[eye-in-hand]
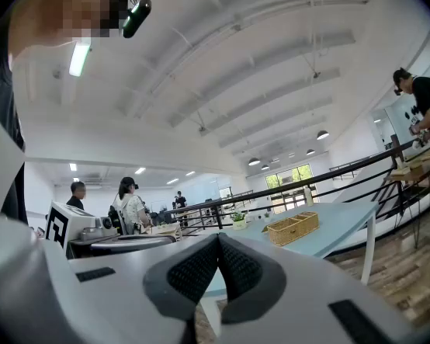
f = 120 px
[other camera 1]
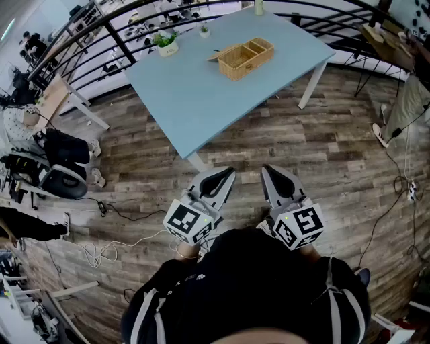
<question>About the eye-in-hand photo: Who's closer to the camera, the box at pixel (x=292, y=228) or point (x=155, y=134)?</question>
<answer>The box at pixel (x=292, y=228)</answer>
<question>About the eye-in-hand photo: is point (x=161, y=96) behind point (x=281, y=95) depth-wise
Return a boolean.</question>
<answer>False</answer>
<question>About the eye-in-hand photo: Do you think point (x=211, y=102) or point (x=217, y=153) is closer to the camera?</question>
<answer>Point (x=211, y=102)</answer>
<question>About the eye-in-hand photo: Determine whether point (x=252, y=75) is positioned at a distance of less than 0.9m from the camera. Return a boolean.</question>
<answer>False</answer>
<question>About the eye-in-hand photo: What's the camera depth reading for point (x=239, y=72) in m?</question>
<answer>About 2.26m</answer>
